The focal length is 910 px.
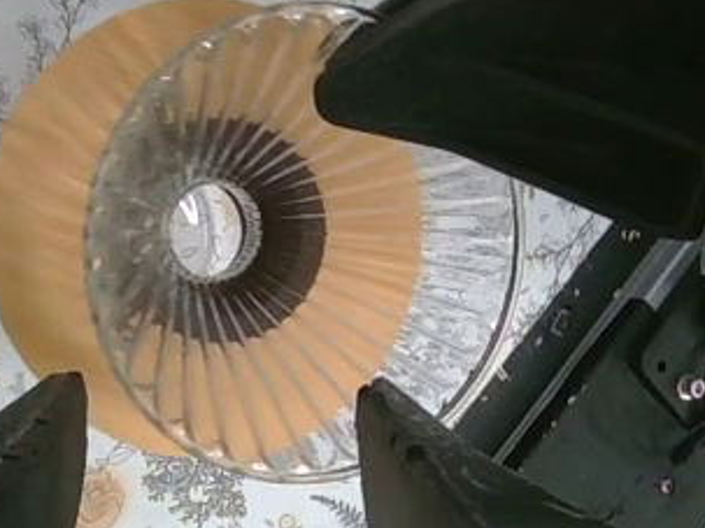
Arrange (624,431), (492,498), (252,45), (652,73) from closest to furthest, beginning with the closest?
(492,498) < (652,73) < (252,45) < (624,431)

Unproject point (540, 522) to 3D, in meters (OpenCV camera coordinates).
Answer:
(0.018, 0.025, 0.089)

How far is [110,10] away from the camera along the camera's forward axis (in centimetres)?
36.2

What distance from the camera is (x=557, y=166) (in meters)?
0.18

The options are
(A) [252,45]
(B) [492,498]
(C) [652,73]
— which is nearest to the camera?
(B) [492,498]

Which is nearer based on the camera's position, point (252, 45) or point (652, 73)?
point (652, 73)

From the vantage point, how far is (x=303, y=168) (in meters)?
0.23

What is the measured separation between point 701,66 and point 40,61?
0.27 metres

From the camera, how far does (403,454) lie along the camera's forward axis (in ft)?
0.36

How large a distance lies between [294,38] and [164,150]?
1.46 inches

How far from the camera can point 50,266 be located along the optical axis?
0.21m

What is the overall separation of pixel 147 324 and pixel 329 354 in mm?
54

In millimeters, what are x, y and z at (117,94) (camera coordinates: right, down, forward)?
(-58, -42, 219)

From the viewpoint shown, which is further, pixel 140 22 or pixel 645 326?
pixel 645 326

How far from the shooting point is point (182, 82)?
183 mm

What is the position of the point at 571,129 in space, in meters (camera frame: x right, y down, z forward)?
(0.039, -0.025, 0.172)

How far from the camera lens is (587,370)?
18.96 inches

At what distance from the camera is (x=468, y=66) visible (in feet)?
0.56

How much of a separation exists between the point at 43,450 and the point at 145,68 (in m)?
0.14

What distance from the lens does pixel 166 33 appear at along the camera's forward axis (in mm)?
225

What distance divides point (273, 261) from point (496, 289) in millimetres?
57

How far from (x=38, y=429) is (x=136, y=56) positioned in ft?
0.44

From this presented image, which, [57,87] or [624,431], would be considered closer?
[57,87]
